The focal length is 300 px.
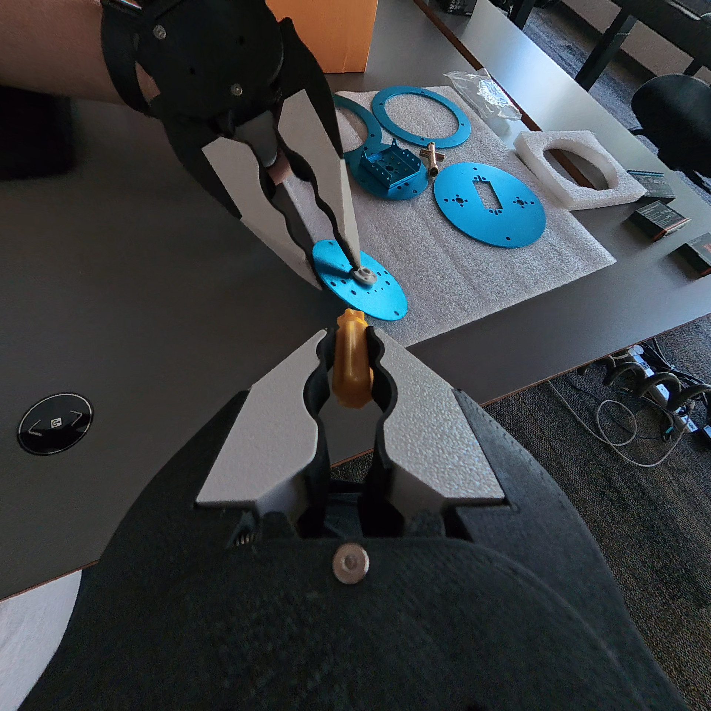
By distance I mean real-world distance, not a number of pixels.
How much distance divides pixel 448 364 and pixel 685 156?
155.7 centimetres

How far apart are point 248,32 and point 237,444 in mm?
210

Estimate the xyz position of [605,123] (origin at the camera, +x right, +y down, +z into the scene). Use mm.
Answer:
(357, -332, 426)

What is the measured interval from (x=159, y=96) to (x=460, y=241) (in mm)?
236

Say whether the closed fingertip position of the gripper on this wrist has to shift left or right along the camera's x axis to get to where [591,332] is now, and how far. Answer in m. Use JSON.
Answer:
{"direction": "right", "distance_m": 0.206}

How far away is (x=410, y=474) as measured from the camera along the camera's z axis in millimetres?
69

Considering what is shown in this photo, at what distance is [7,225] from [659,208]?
61.0 cm

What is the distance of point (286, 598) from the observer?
0.151 ft

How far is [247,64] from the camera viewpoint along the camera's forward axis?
0.522 ft

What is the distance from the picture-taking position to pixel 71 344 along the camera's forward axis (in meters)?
0.19

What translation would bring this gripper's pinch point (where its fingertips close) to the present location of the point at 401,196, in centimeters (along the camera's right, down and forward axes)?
(4.5, -13.7, 12.8)

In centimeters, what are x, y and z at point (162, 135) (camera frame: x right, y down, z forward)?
(-17.7, -20.2, 27.3)

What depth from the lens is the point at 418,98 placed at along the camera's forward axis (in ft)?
1.21

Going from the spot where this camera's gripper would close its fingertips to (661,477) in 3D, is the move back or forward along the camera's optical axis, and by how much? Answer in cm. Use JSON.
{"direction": "forward", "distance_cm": 82.8}

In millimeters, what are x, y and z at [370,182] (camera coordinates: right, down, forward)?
(15, -165, 284)

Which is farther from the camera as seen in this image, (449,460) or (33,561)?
(33,561)

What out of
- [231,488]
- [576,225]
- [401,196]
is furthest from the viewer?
[576,225]

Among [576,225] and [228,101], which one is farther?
[576,225]

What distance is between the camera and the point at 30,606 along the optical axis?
16.2 cm

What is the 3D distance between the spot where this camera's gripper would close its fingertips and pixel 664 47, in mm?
3748

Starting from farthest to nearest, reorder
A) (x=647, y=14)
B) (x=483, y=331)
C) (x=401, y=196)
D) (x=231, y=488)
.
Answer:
(x=647, y=14)
(x=401, y=196)
(x=483, y=331)
(x=231, y=488)

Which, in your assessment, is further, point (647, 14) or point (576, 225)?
point (647, 14)

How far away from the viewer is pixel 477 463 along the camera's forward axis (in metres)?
0.07

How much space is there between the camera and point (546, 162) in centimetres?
33.7

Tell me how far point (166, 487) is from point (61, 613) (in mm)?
200

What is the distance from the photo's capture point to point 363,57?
0.37 metres

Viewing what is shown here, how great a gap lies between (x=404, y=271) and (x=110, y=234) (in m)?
0.23
